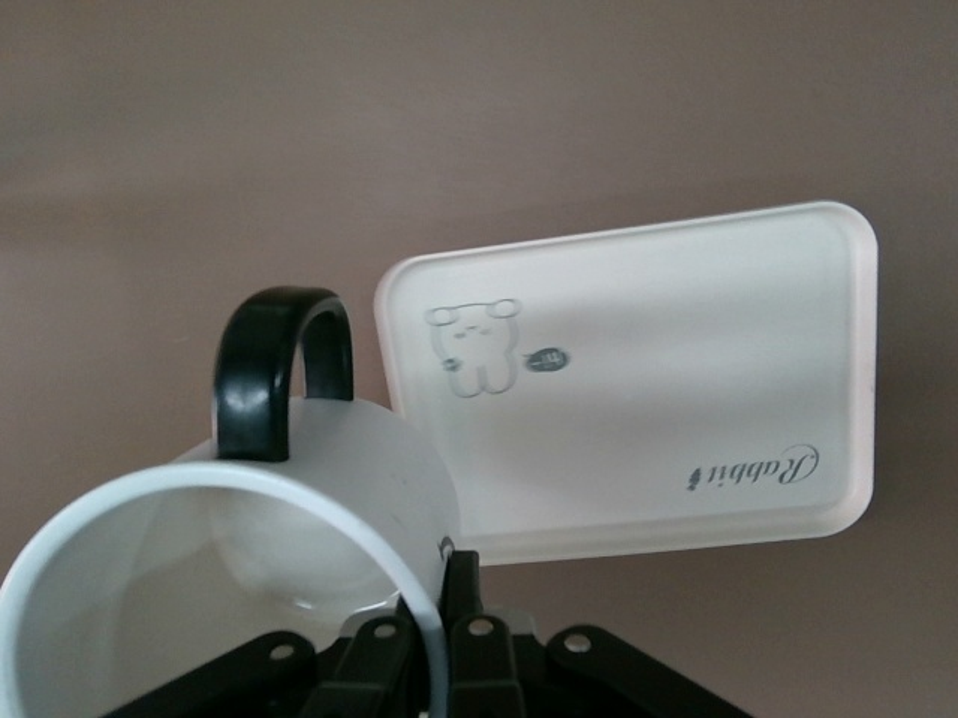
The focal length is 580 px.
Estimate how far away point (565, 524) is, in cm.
40.6
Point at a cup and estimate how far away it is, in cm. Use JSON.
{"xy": [307, 537], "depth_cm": 20.0}
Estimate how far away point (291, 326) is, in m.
0.14
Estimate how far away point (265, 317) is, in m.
0.14
